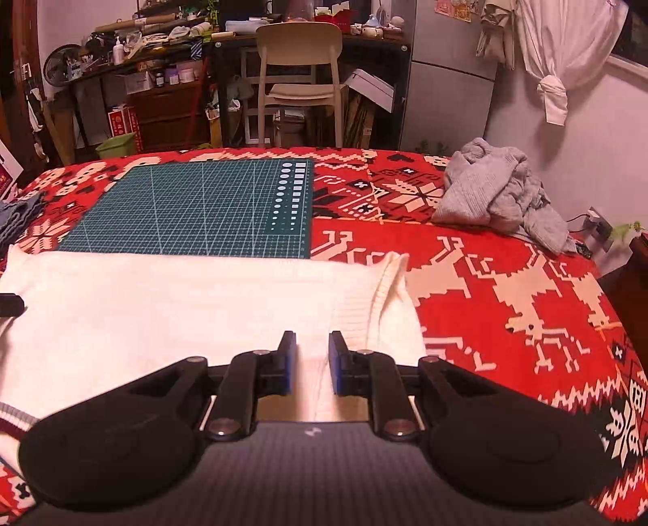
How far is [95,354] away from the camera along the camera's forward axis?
0.520ft

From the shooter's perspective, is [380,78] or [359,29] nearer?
[359,29]

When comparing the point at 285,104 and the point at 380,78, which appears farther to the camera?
the point at 380,78

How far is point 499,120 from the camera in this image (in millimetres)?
1298

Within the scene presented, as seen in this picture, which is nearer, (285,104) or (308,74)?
(285,104)

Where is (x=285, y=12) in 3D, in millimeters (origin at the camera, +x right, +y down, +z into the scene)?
(-137, -1357, 1176)

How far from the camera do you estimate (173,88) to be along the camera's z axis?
1376 millimetres

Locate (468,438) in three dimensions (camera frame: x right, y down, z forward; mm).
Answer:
(31, 34, 46)

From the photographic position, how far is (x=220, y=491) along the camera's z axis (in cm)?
3.8

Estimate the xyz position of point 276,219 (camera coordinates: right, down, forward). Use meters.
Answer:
(-0.035, -0.047, 0.300)

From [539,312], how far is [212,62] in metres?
1.740

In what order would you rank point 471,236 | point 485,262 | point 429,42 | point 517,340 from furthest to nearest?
point 429,42 > point 471,236 > point 485,262 > point 517,340

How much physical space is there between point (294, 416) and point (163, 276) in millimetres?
148

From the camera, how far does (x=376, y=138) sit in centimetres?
163.3

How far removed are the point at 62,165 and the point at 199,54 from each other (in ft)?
5.041

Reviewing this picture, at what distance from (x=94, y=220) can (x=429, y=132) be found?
157.1cm

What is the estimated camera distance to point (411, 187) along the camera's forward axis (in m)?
0.361

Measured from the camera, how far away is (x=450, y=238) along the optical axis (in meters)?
0.282

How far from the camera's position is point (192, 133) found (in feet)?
5.018

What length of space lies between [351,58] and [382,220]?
149.2 cm

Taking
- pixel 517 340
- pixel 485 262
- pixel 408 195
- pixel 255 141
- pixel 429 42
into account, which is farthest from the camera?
pixel 255 141

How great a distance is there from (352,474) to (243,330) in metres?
0.145

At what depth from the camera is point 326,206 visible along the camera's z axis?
0.323 m
